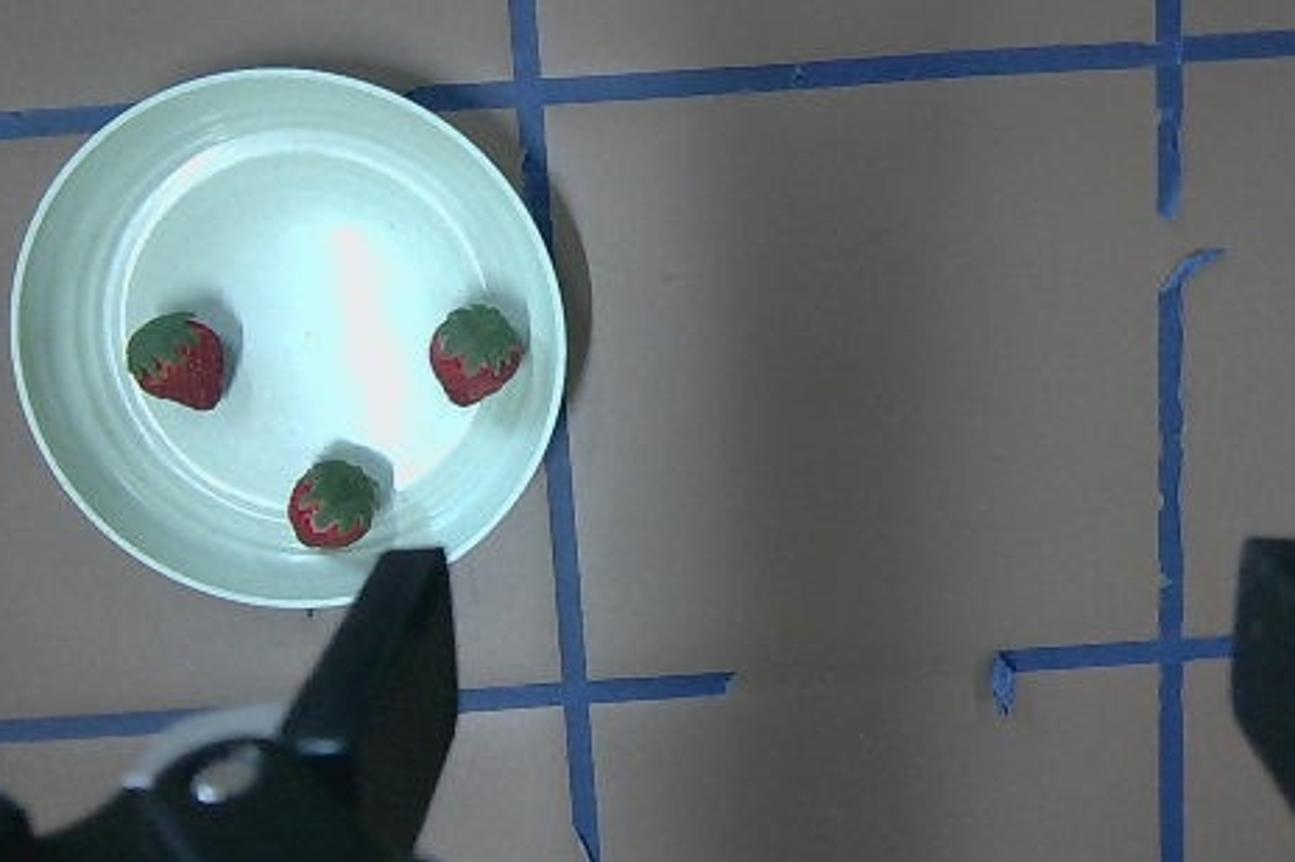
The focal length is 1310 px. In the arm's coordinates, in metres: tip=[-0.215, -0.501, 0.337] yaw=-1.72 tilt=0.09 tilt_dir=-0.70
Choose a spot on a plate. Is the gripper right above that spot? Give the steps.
Plate: pixel (308, 199)
Where the gripper would land: (755, 251)
Offset right in the image ≈ -0.165 m
Offset up in the image ≈ 0.023 m
Image right, in the arm's axes = (cos(yaw), sin(yaw)) = (cos(-1.72), sin(-1.72)) = (-0.149, -0.989)
Image up, in the arm's axes = (-sin(yaw), cos(yaw)) = (0.989, -0.149)
Move = offset right * image right + offset up * image up = -0.165 * (-0.149, -0.989) + 0.023 * (0.989, -0.149) = (0.047, 0.160) m
Goal = tip + move = (-0.215, -0.501) + (0.047, 0.160) = (-0.168, -0.341) m
Distance to move = sqrt(0.047^2 + 0.160^2) = 0.167 m
Lined up (within 0.02 m)? 0.167 >= 0.02, so no
